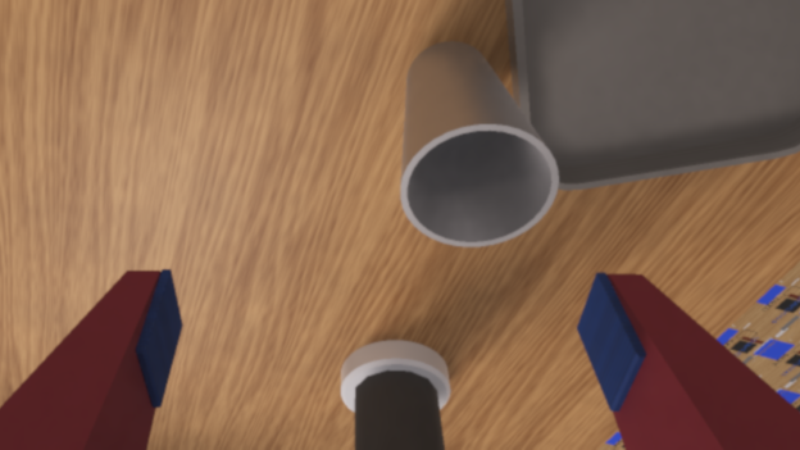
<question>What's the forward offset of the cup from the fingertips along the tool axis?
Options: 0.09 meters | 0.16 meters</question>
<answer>0.16 meters</answer>
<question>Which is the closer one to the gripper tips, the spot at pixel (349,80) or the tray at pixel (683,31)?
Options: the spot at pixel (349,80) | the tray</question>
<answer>the spot at pixel (349,80)</answer>
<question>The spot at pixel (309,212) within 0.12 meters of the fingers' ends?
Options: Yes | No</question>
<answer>No</answer>
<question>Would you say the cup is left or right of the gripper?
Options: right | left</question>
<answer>right</answer>
